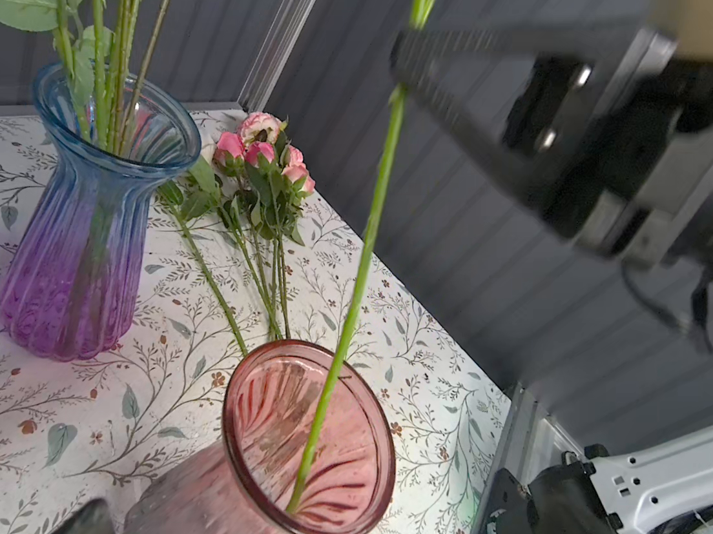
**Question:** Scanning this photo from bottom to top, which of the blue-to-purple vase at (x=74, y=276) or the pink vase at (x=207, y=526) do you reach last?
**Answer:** The blue-to-purple vase.

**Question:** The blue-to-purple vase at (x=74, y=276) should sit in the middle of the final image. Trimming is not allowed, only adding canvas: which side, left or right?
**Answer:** Left.

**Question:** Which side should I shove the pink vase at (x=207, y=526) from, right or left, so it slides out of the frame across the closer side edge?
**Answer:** Right.

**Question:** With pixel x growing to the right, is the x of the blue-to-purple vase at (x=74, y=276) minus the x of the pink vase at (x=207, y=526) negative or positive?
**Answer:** Negative.

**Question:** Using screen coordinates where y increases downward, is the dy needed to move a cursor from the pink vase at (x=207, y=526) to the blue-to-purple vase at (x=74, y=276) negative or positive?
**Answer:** Negative.

